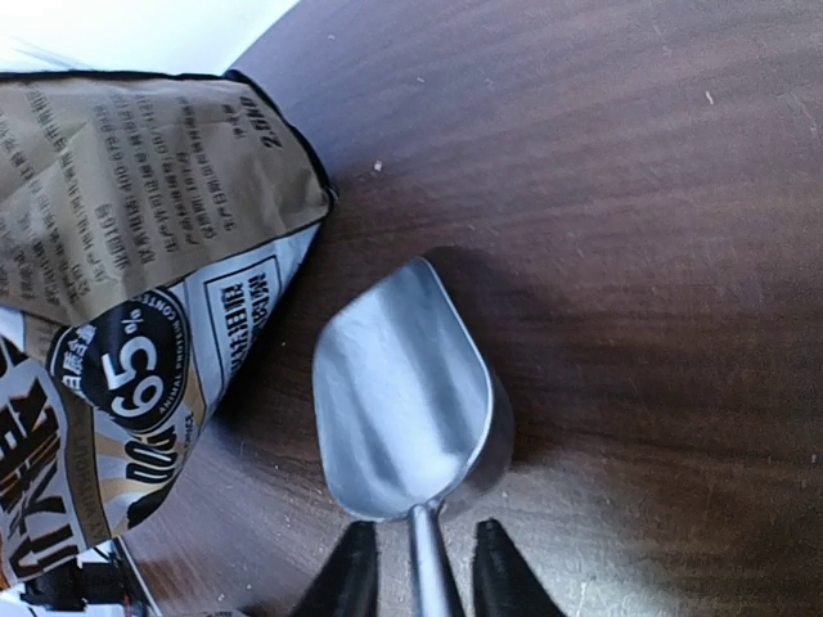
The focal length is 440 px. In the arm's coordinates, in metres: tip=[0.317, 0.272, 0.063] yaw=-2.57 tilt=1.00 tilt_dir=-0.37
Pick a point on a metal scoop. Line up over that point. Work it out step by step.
Metal scoop: at (416, 427)
Spot straight below the gripper: (425, 539)
Gap right in the image: about -0.024 m
Gap up in the image: about 0.030 m
Image right, in the arm's axes = (cos(yaw), sin(yaw)) = (cos(-2.57), sin(-2.57)) = (-0.841, -0.541)
Image up, in the arm's axes = (-sin(yaw), cos(yaw)) = (0.541, -0.841)
Move = gap right * image right + gap up * image up = -0.024 * (-0.841, -0.541) + 0.030 * (0.541, -0.841) = (0.036, -0.012) m
Target = tip + move = (0.317, 0.272) + (0.036, -0.012) = (0.353, 0.260) m
Length of the move = sqrt(0.036^2 + (-0.012)^2) = 0.038 m
Lined up already (within 0.02 m)? 0.038 >= 0.02, so no
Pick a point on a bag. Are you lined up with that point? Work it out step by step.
Bag: at (163, 202)
Spot straight below the gripper: (425, 539)
Gap right in the image: about -0.096 m
Gap up in the image: about 0.114 m
Image right, in the arm's axes = (cos(yaw), sin(yaw)) = (cos(-2.57), sin(-2.57)) = (-0.841, -0.541)
Image up, in the arm's axes = (-sin(yaw), cos(yaw)) = (0.541, -0.841)
Move = gap right * image right + gap up * image up = -0.096 * (-0.841, -0.541) + 0.114 * (0.541, -0.841) = (0.142, -0.044) m
Target = tip + move = (0.317, 0.272) + (0.142, -0.044) = (0.459, 0.228) m
Length of the move = sqrt(0.142^2 + (-0.044)^2) = 0.149 m
Lined up (within 0.02 m)? 0.149 >= 0.02, so no
